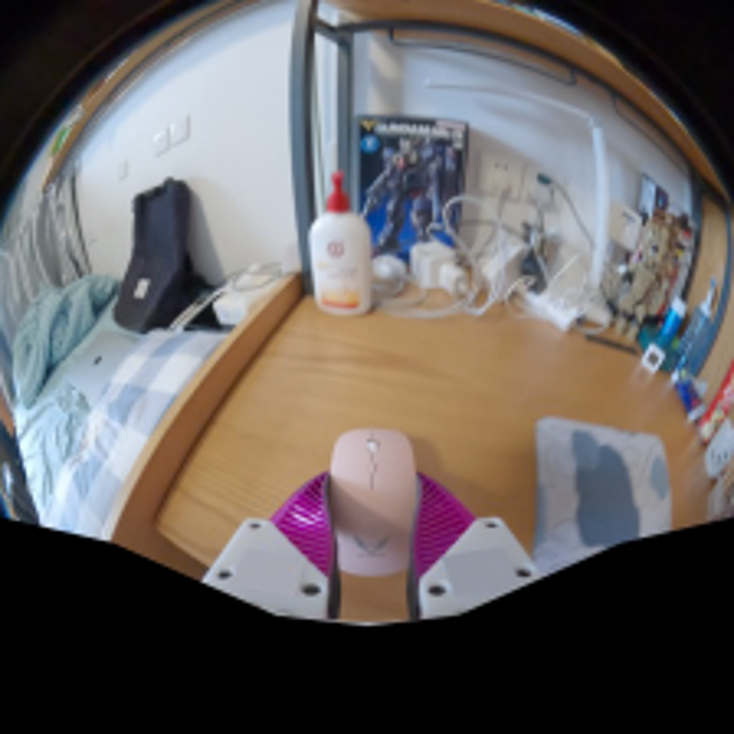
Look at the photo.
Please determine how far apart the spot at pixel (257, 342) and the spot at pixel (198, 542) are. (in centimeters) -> 26 cm.
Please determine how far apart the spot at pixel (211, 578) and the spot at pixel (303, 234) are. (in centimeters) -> 43 cm.
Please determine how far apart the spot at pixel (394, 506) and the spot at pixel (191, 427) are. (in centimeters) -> 25 cm.
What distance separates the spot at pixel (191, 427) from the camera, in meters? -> 0.26 m.
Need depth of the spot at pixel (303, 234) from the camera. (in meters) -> 0.39 m.
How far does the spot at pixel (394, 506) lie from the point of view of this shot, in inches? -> 5 in.
